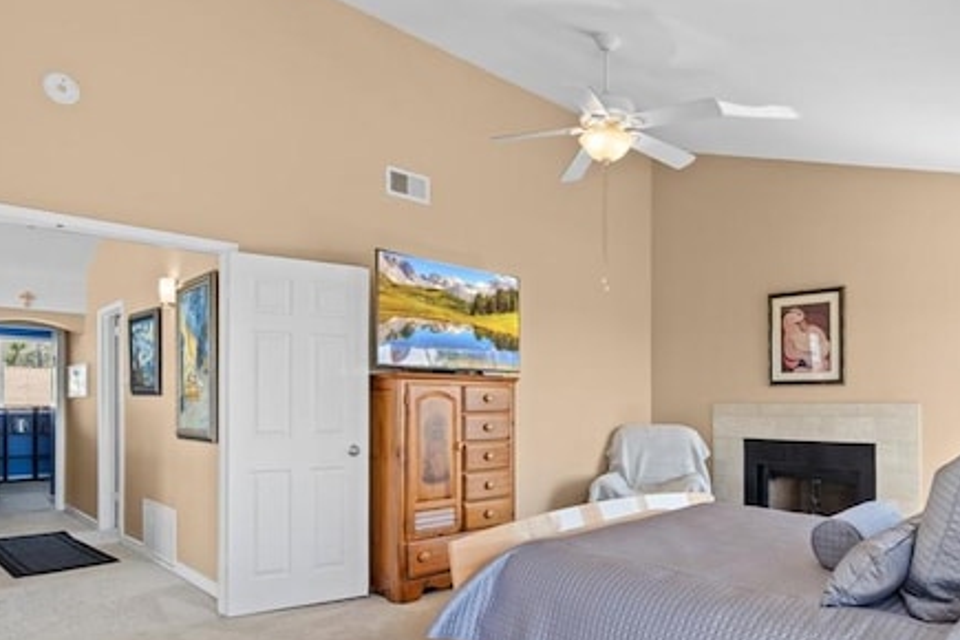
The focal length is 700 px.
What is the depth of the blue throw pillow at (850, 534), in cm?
219.2
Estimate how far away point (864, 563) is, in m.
1.819
